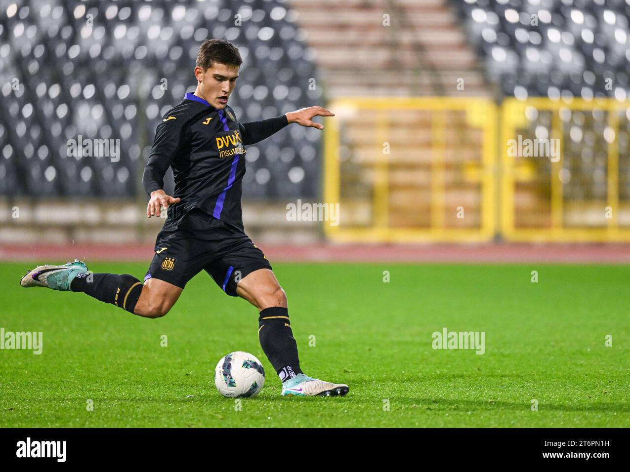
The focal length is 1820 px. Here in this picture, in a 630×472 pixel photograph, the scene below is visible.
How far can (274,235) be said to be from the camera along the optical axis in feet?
105

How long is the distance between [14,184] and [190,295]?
13.8 metres

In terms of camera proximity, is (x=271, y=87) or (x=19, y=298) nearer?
(x=19, y=298)

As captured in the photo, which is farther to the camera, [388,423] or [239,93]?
[239,93]

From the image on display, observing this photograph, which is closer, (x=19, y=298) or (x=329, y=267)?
(x=19, y=298)

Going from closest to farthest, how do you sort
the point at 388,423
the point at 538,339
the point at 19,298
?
the point at 388,423, the point at 538,339, the point at 19,298

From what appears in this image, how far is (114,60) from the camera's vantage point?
136ft

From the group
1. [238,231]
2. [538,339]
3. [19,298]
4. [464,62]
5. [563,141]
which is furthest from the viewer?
[464,62]

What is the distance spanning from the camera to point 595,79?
108 feet

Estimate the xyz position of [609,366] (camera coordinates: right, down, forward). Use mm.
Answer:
(1769, 782, 10963)

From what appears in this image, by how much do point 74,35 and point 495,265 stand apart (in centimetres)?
1839

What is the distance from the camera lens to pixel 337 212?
31.5 metres

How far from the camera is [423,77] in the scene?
105 ft

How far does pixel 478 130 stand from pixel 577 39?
40.0 ft

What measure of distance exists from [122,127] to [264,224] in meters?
3.57

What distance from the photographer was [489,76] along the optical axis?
105 ft

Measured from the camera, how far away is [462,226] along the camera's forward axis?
31.6 metres

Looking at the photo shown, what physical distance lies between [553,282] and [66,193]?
1358 centimetres

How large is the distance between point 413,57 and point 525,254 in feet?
37.1

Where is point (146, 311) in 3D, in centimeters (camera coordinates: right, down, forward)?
(-87, 39, 944)

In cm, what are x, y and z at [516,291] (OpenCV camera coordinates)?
(217, 59, 1966)

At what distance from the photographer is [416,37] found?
4119cm

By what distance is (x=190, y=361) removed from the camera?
11.4 meters
